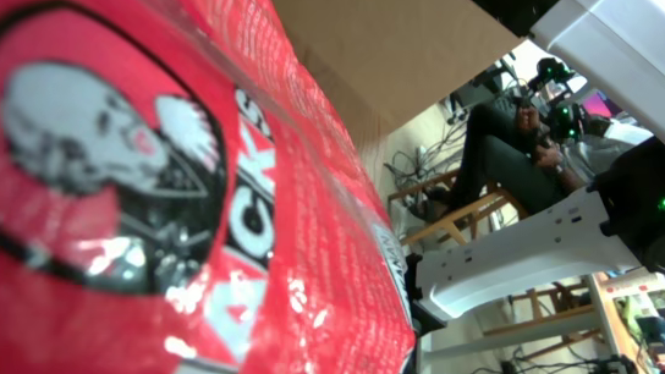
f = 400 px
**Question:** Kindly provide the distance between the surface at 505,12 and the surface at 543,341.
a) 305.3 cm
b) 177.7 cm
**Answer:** a)

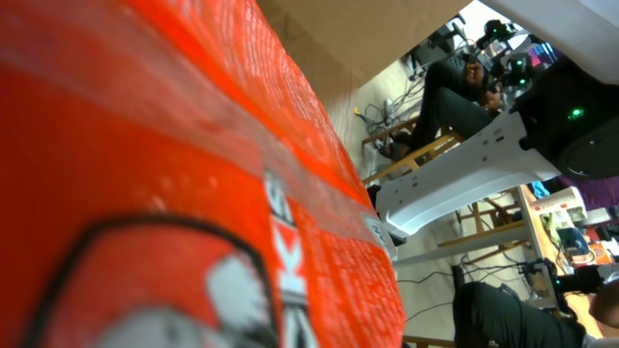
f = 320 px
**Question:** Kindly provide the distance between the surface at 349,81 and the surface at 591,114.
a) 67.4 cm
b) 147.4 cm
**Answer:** a)

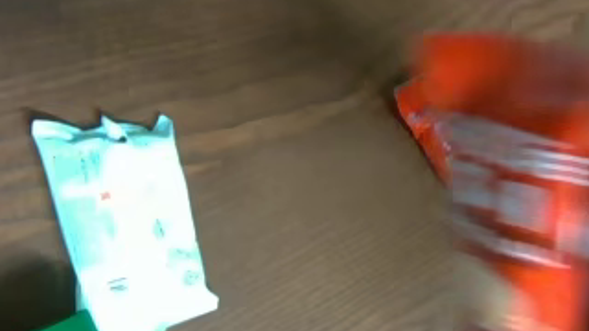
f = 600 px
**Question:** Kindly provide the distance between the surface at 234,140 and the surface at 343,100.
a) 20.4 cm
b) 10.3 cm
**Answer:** b)

